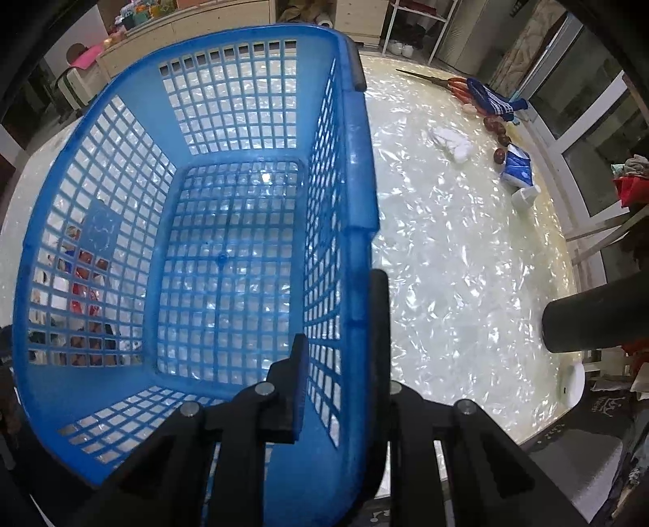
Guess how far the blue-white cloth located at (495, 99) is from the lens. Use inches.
10.3 inches
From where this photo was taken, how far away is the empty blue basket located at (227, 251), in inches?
7.9 inches
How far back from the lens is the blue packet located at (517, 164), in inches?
9.2 inches
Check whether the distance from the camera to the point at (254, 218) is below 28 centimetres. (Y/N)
Y
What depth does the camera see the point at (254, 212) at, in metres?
0.212 metres
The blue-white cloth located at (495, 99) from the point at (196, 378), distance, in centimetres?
55.2 centimetres
